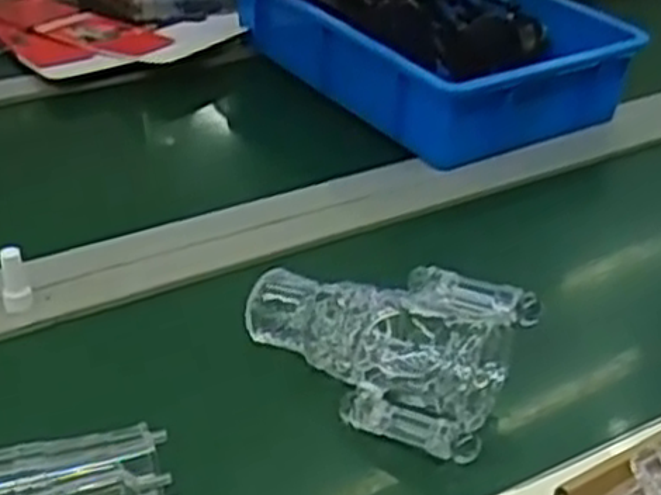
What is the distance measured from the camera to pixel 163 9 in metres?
1.22

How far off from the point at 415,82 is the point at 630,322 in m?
0.87

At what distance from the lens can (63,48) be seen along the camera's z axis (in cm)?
112.9

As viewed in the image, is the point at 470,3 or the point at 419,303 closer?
the point at 419,303

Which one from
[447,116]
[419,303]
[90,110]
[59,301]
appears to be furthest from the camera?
[90,110]

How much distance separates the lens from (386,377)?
0.66 m

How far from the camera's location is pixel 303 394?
2.317 feet

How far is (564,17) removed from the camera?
3.567 feet

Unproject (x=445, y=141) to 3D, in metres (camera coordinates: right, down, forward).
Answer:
(0.107, -0.099, 0.930)

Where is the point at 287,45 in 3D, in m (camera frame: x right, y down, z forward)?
(-0.047, -0.222, 1.113)

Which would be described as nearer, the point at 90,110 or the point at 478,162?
the point at 478,162

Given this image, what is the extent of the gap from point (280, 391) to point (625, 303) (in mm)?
1052

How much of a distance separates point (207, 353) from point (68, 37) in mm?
583

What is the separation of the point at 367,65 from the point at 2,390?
1.571ft

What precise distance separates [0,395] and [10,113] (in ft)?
1.46

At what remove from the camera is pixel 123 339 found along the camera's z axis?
0.71m

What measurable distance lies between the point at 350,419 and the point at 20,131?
58.6 centimetres

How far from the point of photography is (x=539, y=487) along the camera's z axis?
23.07 inches

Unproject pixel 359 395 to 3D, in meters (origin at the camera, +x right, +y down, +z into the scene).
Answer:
(0.019, 0.099, 0.652)

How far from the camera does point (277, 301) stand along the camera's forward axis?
0.70 m

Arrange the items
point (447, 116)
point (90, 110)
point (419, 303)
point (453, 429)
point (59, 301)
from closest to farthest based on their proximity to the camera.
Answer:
1. point (453, 429)
2. point (419, 303)
3. point (59, 301)
4. point (447, 116)
5. point (90, 110)

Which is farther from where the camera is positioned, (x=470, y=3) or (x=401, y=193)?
(x=470, y=3)

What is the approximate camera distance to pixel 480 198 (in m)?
0.96
